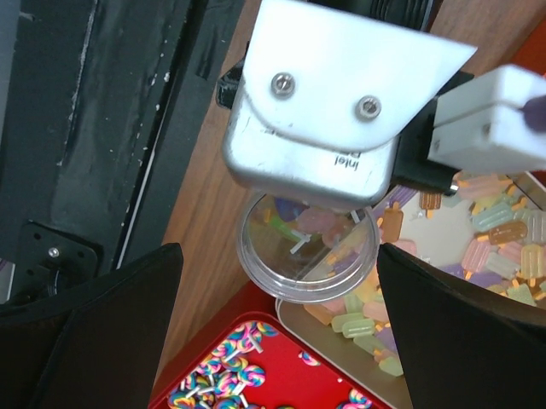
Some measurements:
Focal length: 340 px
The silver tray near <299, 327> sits two hundred fifty-two millimetres from the camera.
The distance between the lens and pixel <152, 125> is two hundred fifty-eight millimetres.
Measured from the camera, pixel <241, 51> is two hundred thirty-seven millimetres away.
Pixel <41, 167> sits two hundred seventy-three millimetres from the camera.
